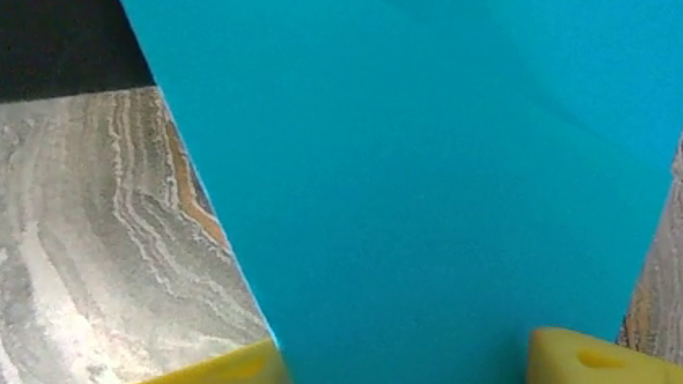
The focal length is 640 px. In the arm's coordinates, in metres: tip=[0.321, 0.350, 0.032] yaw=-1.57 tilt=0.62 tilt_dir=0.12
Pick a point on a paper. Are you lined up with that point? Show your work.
Paper: at (426, 59)
Going straight down, the gripper lands at: (420, 363)
Error right in the picture ≈ 0.004 m
Error up in the picture ≈ 0.041 m
Picture right, in the arm's axes = (cos(yaw), sin(yaw)) = (cos(-1.57), sin(-1.57)) = (0.001, -1.000)
Picture up, in the arm's axes = (-sin(yaw), cos(yaw)) = (1.000, 0.001)
Move = error right × picture right + error up × picture up = 0.004 × (0.001, -1.000) + 0.041 × (1.000, 0.001) = (0.041, -0.004) m
Goal = tip + move = (0.321, 0.350) + (0.041, -0.004) = (0.362, 0.346) m
Length of the move = √(0.041² + (-0.004)²) = 0.041 m
Lined up (within 0.02 m)? 0.041 ≥ 0.02, so no
